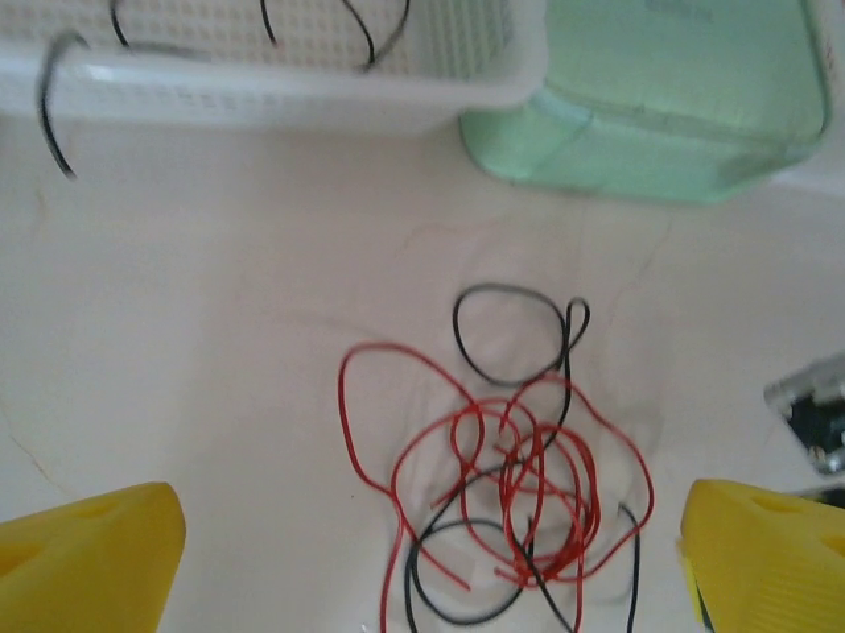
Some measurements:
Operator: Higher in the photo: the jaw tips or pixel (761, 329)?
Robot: Pixel (761, 329).
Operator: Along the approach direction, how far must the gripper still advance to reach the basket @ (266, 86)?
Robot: 186 millimeters.
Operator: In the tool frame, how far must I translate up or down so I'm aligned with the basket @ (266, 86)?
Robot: Up by 64 millimeters.
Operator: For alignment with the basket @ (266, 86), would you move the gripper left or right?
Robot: Left.
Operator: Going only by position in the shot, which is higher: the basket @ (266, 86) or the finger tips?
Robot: The basket @ (266, 86).
